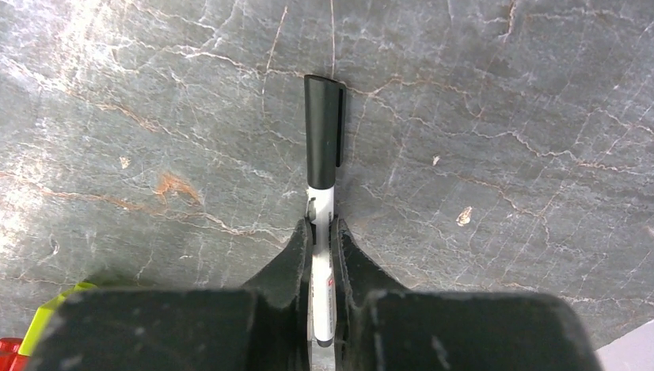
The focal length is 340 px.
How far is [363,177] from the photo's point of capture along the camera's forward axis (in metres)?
0.141

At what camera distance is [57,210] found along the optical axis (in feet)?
0.471

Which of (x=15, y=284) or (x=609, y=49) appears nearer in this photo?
(x=609, y=49)

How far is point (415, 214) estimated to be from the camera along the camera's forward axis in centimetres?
15.2

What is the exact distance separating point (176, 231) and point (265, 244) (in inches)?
1.56

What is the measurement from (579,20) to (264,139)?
0.116m

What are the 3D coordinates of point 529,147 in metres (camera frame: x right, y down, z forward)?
(0.082, -0.015, 0.137)

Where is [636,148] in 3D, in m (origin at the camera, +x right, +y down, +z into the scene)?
(0.127, -0.015, 0.139)

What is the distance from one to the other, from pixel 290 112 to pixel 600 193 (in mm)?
140

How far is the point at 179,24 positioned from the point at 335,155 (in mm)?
68

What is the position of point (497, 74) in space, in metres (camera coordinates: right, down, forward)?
(0.061, -0.039, 0.122)

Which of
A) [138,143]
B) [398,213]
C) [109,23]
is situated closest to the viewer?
[109,23]

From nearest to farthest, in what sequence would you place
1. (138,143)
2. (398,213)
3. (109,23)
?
(109,23) → (138,143) → (398,213)

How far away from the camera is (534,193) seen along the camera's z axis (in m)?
0.149

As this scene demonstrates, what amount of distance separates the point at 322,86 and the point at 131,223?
0.339ft

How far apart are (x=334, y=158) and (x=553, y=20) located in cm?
8.7

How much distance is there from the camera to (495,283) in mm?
177

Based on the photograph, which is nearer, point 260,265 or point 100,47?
point 100,47

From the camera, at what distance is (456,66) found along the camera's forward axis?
120 millimetres

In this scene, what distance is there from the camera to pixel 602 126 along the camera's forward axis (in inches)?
5.26

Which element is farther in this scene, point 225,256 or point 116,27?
point 225,256

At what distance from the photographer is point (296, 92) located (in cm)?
12.2

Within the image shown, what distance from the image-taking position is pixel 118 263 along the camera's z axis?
16.0 centimetres
